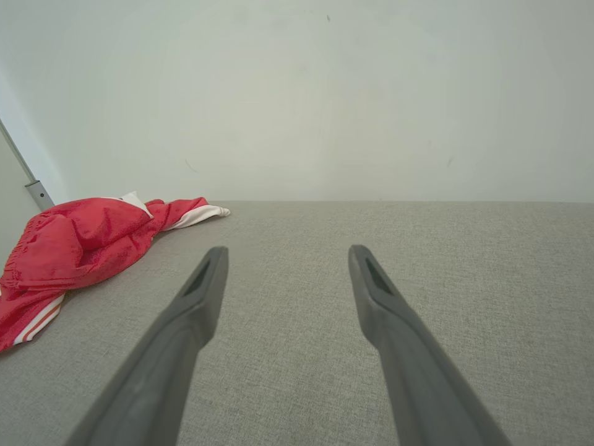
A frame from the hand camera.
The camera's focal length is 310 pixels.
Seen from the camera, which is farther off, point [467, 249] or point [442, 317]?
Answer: point [467, 249]
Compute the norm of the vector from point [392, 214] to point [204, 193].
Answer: 52.3cm
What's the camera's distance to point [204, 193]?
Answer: 75.6cm
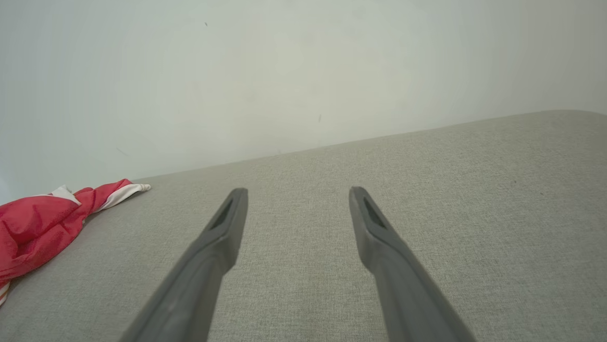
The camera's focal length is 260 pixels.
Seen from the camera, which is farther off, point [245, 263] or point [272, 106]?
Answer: point [272, 106]
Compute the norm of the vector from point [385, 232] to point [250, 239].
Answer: 21.8cm
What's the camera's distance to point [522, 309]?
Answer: 16.3cm
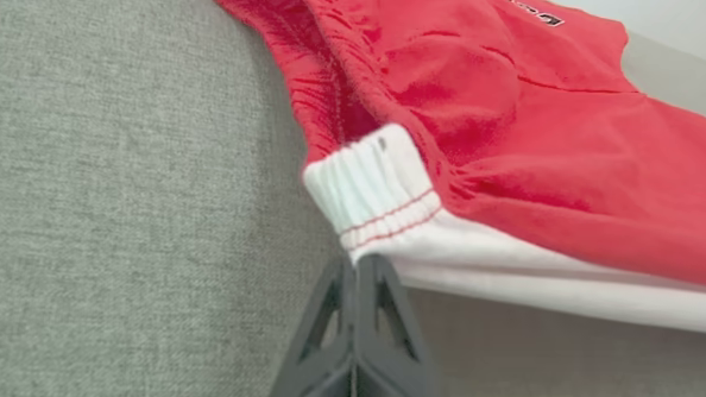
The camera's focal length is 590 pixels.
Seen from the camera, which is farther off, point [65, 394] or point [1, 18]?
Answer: point [1, 18]
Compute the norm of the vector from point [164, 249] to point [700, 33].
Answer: 81.6cm
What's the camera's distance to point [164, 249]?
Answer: 14.5cm
